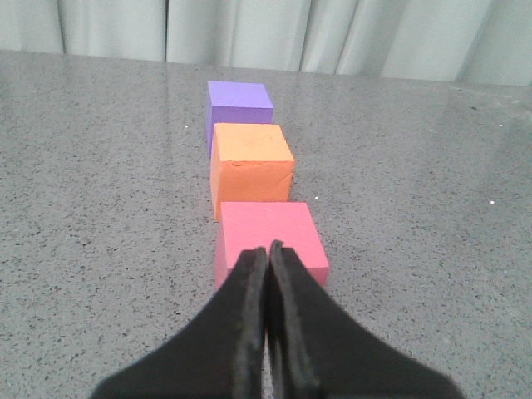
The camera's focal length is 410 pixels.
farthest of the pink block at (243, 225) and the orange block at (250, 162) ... The orange block
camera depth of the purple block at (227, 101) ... 39 cm
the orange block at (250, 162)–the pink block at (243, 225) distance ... 7 cm
